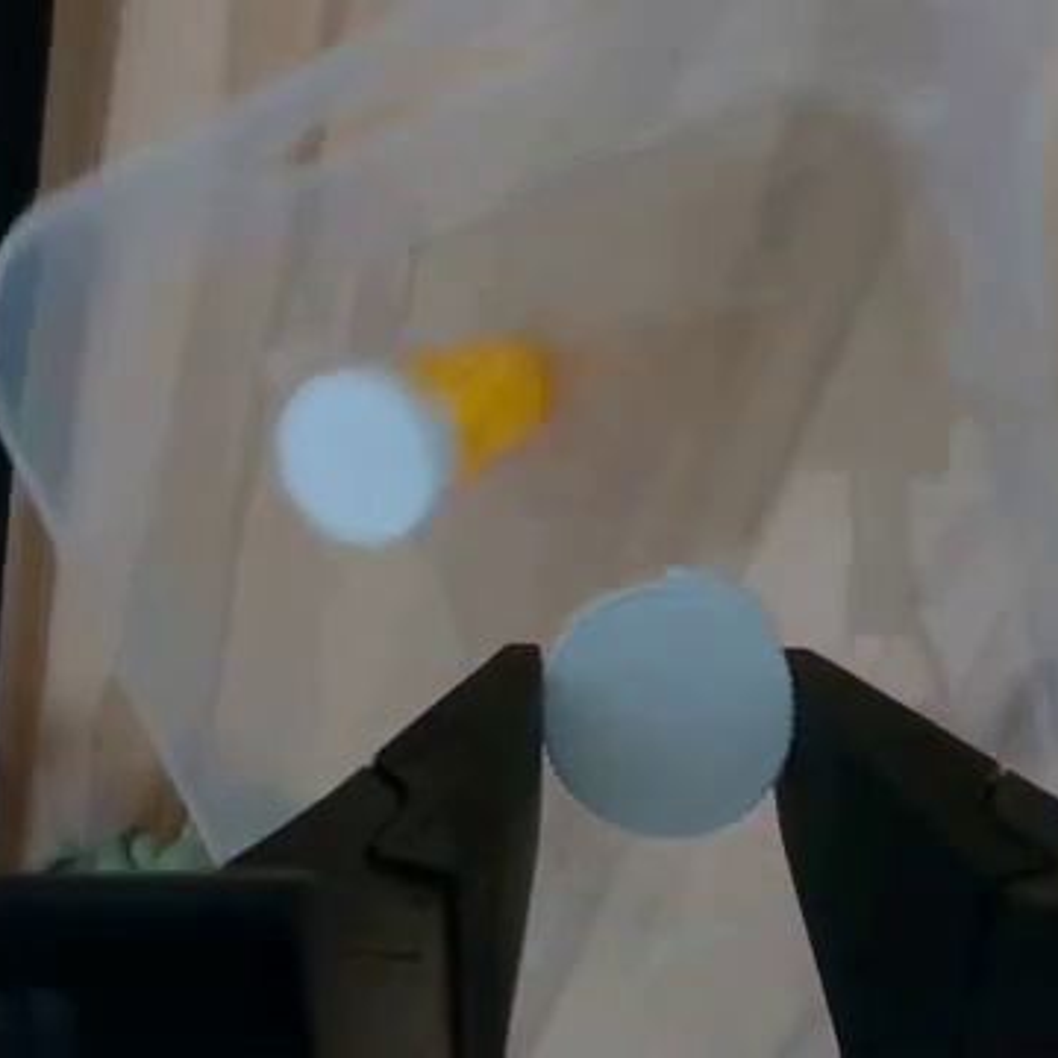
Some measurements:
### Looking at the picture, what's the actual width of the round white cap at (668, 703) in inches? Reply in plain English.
Roughly 1.0 inches.

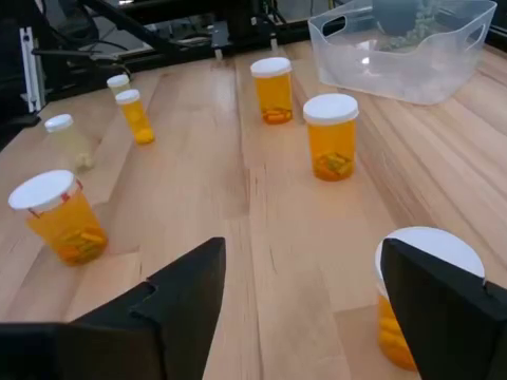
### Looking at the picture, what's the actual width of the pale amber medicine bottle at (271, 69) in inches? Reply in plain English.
Roughly 1.6 inches.

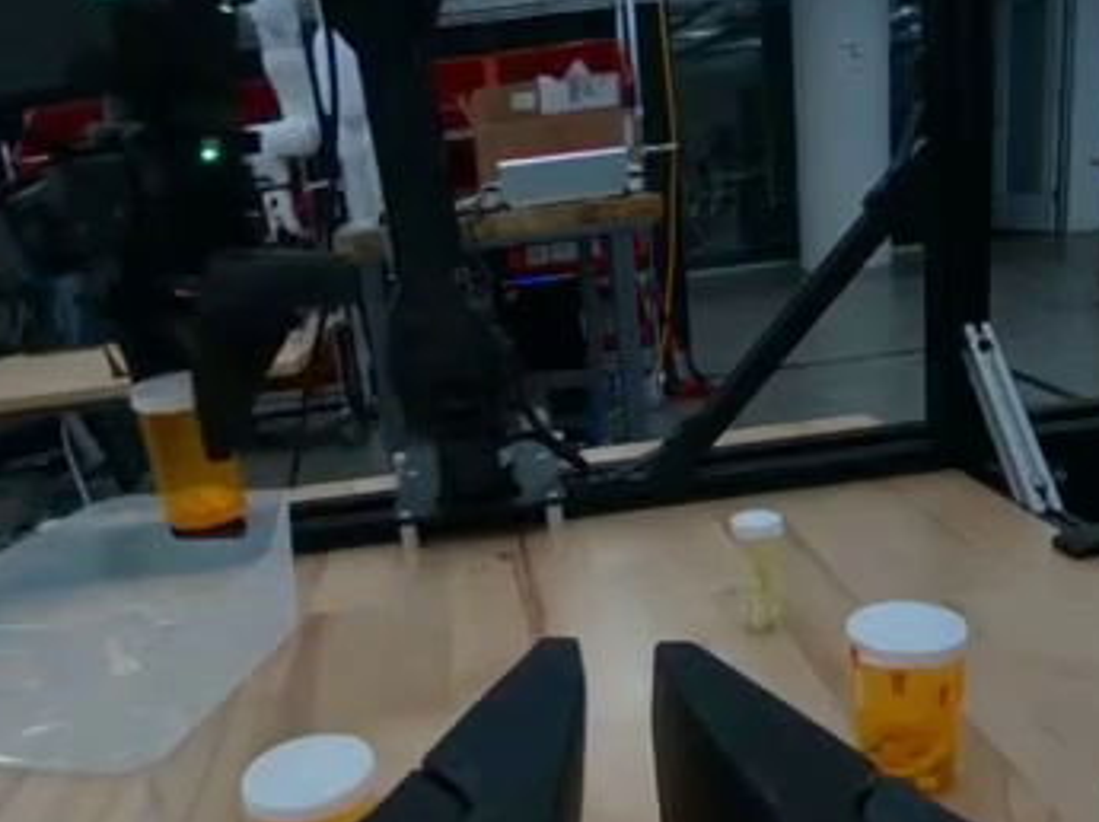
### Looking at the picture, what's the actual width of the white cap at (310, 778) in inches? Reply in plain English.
Roughly 1.8 inches.

